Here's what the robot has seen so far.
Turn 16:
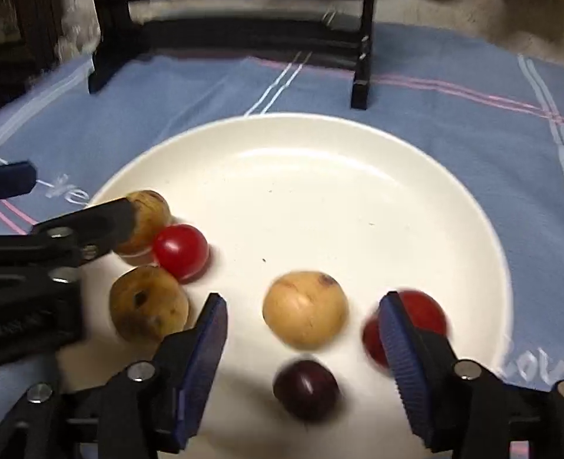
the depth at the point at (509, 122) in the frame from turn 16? 29.7 centimeters.
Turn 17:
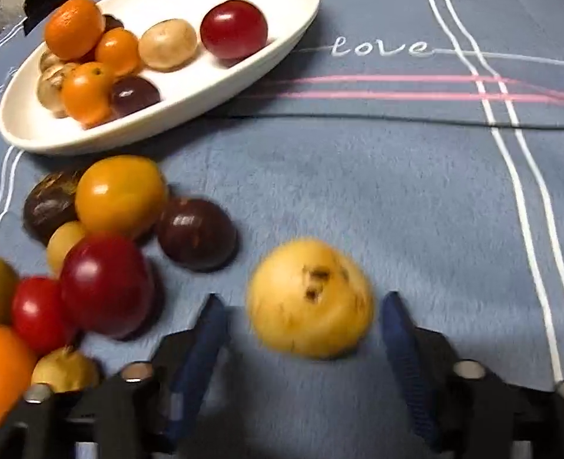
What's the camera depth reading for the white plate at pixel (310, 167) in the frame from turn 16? Roughly 25.8 centimeters.
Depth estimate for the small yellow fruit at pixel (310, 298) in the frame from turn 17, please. It's about 9.8 centimeters away.
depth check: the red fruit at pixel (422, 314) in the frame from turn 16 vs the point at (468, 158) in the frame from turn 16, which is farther That would be the point at (468, 158) in the frame from turn 16.
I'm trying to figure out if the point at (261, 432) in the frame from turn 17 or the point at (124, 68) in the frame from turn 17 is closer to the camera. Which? That's the point at (261, 432) in the frame from turn 17.
